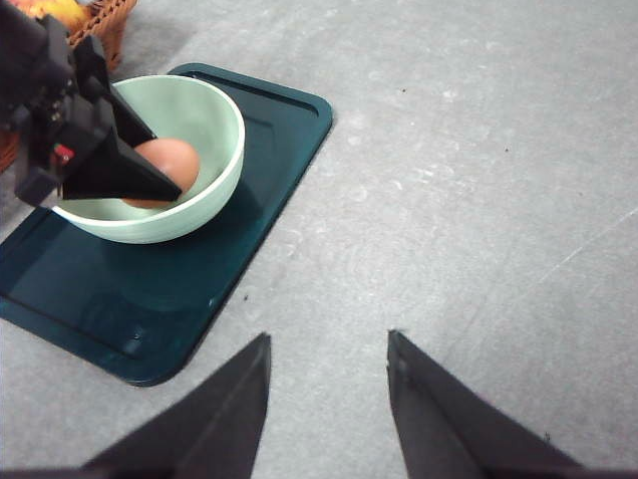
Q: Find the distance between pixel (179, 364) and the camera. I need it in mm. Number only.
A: 271
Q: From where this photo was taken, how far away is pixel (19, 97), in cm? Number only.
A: 20.7
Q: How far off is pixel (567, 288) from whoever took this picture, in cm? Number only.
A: 29.7
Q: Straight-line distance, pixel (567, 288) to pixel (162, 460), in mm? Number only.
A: 295
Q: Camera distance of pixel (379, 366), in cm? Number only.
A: 27.4
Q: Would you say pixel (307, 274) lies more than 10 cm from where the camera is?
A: Yes
